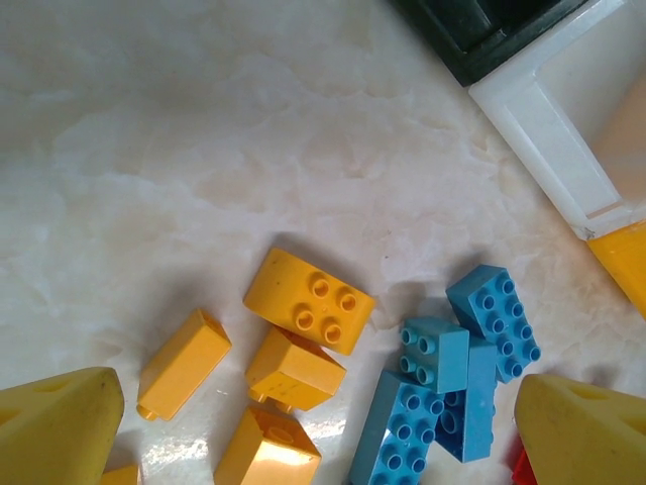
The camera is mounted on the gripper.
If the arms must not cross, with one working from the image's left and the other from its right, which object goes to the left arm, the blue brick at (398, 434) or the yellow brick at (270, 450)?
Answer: the yellow brick
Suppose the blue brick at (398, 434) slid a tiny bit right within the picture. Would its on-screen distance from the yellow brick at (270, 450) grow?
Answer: yes
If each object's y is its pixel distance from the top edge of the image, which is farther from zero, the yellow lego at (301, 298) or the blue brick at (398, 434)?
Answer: the blue brick
